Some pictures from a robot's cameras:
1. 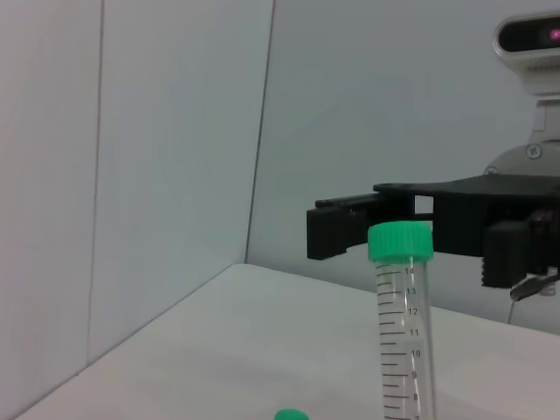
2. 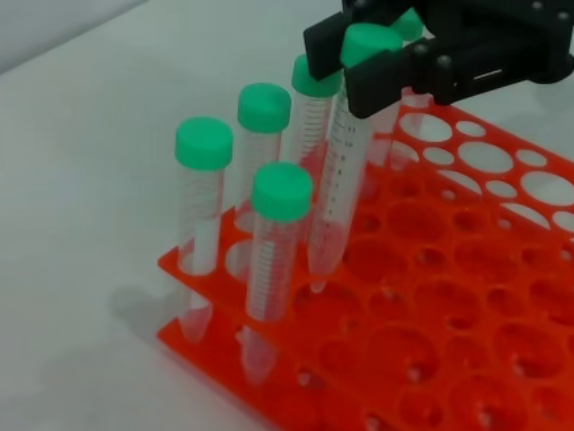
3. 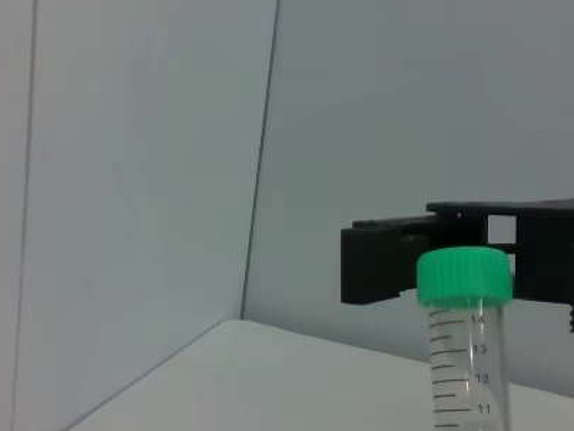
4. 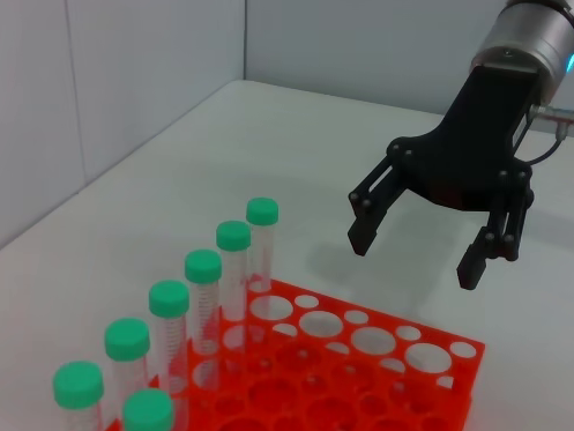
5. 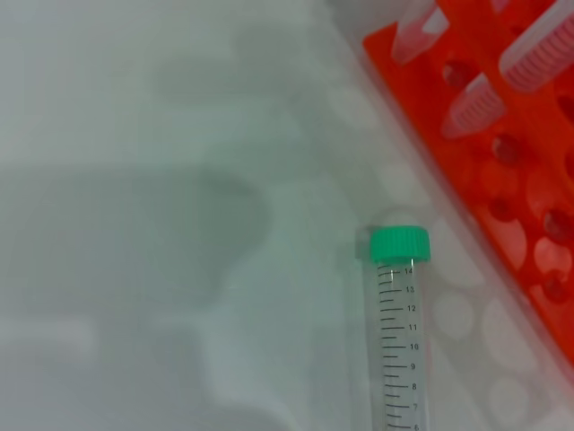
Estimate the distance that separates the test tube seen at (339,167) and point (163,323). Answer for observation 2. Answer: 11.9 cm
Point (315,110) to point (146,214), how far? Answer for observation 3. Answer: 26.8 cm
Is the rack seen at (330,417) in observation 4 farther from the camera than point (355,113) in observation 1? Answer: No
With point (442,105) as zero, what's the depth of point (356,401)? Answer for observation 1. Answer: -23.5 cm
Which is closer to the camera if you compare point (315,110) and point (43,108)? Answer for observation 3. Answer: Point (43,108)
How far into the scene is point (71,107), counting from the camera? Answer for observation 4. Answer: 65.1 cm
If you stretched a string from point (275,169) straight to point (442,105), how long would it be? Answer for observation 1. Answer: 25.6 cm
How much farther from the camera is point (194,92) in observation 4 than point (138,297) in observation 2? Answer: 51.2 cm
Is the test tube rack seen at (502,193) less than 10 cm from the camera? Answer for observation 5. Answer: No
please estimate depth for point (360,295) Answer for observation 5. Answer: 19.2 cm
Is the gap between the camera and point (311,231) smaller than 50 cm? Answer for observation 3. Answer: No
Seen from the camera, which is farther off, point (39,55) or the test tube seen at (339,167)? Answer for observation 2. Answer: Point (39,55)
